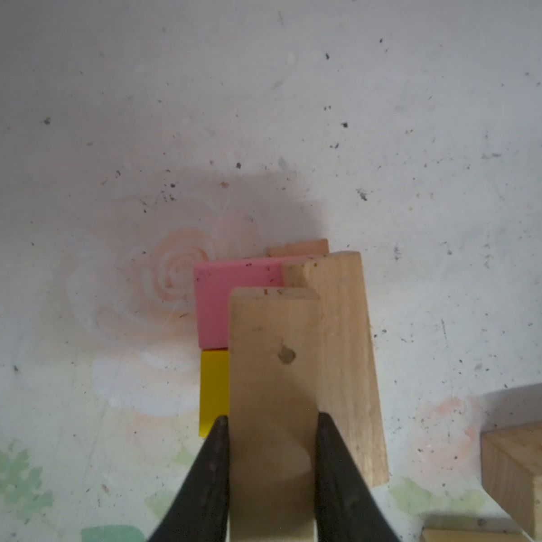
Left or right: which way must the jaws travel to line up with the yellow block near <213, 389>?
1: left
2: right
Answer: 1
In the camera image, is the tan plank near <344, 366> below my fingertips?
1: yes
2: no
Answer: 2
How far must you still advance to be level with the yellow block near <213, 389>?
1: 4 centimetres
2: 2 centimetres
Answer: 2
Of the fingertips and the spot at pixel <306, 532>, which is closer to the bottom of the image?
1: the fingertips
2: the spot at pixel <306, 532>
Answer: 2
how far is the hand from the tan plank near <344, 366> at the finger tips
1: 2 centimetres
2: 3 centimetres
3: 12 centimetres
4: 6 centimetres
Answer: 2
